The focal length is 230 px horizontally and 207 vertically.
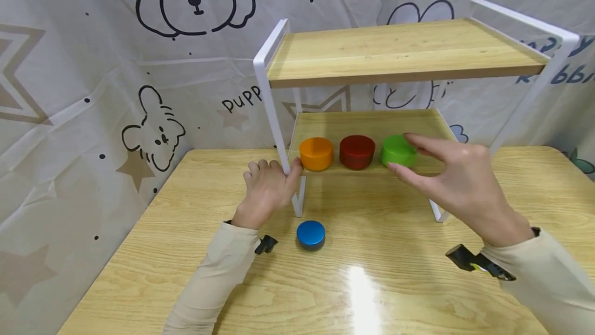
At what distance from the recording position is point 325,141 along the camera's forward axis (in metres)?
0.375

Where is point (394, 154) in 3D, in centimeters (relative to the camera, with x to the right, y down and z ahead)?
(14.6, -2.3, 34.3)

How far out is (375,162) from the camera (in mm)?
374

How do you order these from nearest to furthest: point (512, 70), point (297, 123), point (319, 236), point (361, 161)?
point (512, 70)
point (361, 161)
point (319, 236)
point (297, 123)

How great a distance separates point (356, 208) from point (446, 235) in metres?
0.172

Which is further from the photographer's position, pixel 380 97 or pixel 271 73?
pixel 380 97

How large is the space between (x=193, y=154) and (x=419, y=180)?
64.7cm

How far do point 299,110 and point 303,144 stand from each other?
0.559 ft

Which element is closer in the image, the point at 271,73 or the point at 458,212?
the point at 458,212

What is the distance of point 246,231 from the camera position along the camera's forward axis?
31.7 centimetres

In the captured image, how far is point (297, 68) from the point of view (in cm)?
27.3

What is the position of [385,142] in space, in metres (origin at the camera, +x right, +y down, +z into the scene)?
(0.134, -0.043, 0.349)

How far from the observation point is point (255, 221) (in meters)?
0.323

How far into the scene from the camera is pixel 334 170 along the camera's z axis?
383 millimetres

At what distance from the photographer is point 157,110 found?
1.993 ft

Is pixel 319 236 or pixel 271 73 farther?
pixel 319 236

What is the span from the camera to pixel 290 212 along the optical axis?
20.12 inches

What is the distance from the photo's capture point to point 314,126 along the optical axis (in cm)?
46.6

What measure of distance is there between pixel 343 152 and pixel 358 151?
2.3 centimetres

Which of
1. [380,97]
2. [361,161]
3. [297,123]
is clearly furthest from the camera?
[380,97]

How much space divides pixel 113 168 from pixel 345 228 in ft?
1.637

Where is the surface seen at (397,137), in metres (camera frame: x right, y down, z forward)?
(0.147, -0.051, 0.340)

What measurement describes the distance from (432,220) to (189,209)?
537mm
